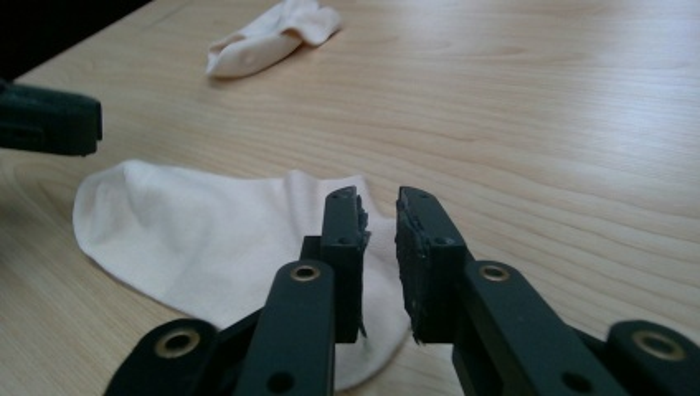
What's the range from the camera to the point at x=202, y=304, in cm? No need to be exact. 15
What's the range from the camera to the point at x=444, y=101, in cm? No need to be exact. 22
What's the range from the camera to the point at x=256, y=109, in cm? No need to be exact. 25
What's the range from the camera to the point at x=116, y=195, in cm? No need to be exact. 20
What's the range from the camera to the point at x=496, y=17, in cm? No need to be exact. 27
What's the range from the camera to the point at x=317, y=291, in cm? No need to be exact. 7
